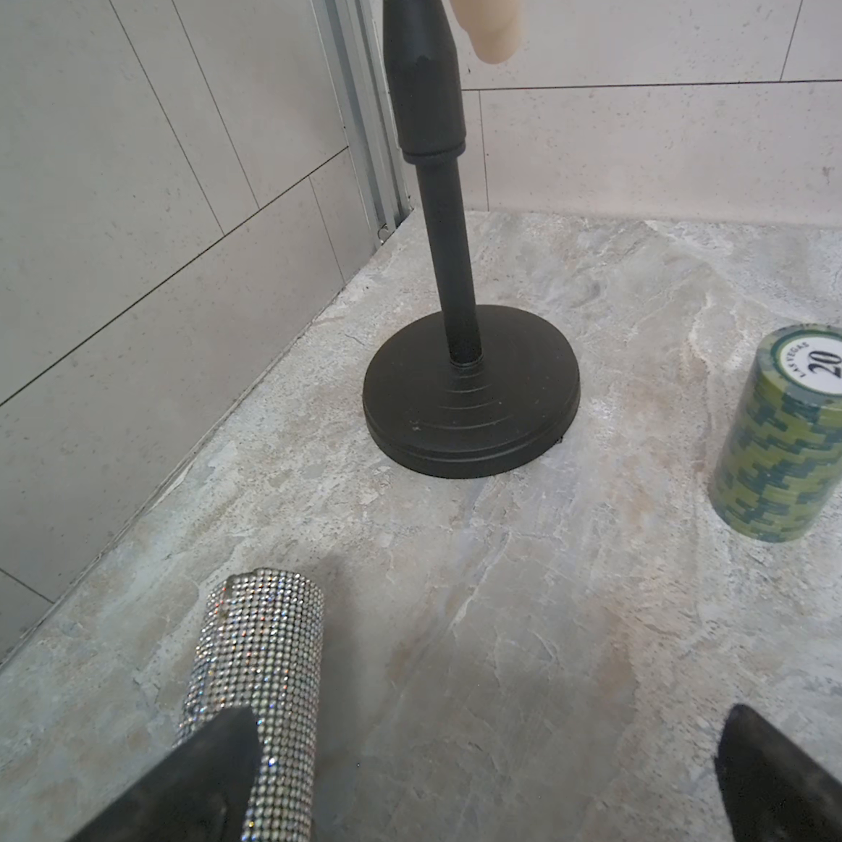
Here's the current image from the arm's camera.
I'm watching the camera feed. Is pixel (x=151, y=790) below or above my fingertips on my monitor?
below
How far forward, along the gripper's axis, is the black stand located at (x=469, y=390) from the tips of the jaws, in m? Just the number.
0.161
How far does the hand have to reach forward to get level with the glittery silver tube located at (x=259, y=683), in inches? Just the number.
1.4
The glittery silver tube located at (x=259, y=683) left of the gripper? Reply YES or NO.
YES
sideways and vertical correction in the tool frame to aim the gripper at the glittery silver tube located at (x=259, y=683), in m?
left: 0.067, down: 0.034
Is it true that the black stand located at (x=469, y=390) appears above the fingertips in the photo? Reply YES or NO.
YES
